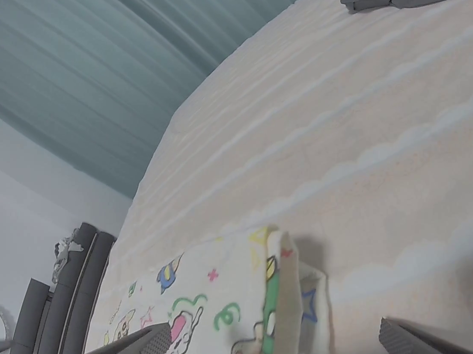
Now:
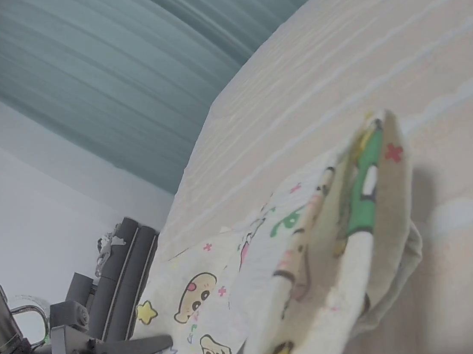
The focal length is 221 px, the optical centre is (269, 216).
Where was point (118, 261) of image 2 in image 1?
[75, 268]
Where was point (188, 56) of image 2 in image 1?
[155, 62]
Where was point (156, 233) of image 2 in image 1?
[113, 241]
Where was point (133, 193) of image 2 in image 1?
[93, 198]
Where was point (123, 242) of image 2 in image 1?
[80, 248]
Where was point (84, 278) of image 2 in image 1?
[41, 285]
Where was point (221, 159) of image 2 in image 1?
[167, 183]
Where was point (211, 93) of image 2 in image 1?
[175, 101]
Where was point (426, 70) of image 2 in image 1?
[339, 129]
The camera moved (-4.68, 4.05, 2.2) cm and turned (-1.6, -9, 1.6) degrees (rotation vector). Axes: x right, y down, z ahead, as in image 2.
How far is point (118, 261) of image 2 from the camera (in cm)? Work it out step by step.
Match in image 1: (75, 268)
Lens distortion: too large to triangulate
Estimated depth: about 163.7 cm
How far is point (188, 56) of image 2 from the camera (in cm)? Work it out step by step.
Match in image 1: (155, 62)
Lens distortion: too large to triangulate
Estimated depth: about 121.8 cm
